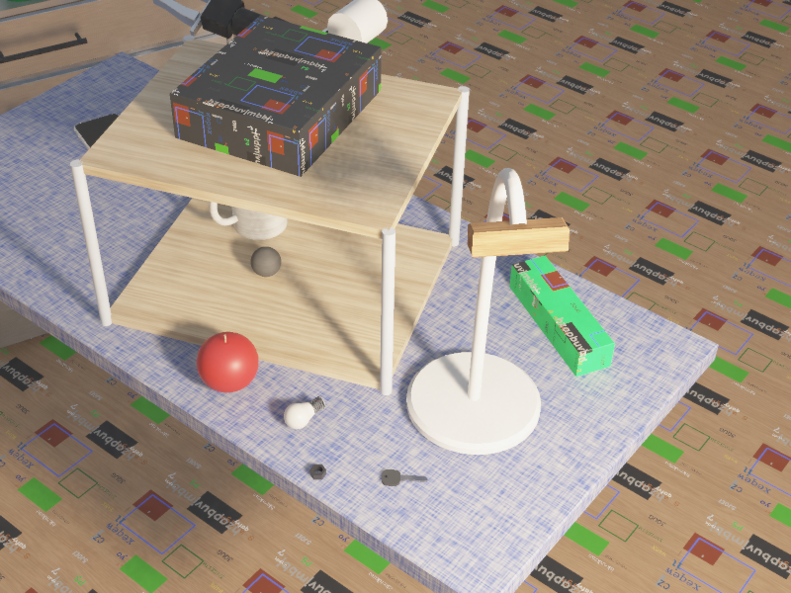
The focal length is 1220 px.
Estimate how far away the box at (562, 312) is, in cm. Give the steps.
True size ≈ 6.0 cm
Edges: (542, 329), (580, 300)
Apparent size = √((580 - 542)² + (329 - 300)²) = 48 px
Depth = focal length × true size / apparent size = 1220 × 6.0 / 48 = 152.5 cm
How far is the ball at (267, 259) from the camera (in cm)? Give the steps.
True size ≈ 3.8 cm
Edges: (255, 272), (276, 251)
Apparent size = √((276 - 255)² + (272 - 251)²) = 30 px
Depth = focal length × true size / apparent size = 1220 × 3.8 / 30 = 154.5 cm
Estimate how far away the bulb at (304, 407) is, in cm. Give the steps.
True size ≈ 5.0 cm
Edges: (287, 424), (318, 396)
Apparent size = √((318 - 287)² + (424 - 396)²) = 42 px
Depth = focal length × true size / apparent size = 1220 × 5.0 / 42 = 145.2 cm
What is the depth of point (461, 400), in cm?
143.4
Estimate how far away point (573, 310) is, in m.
1.52
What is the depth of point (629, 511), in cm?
231.1
